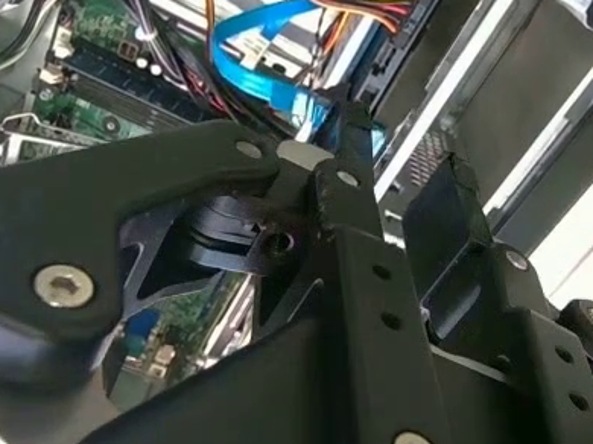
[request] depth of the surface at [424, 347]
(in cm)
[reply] 7.8 cm.
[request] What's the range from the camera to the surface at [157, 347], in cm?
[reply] 49.1 cm.
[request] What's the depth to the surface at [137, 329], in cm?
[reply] 48.5 cm.
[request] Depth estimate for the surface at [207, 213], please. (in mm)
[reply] 103 mm.
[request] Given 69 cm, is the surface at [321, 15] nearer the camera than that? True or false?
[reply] True.
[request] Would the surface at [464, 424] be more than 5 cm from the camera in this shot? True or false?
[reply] True.
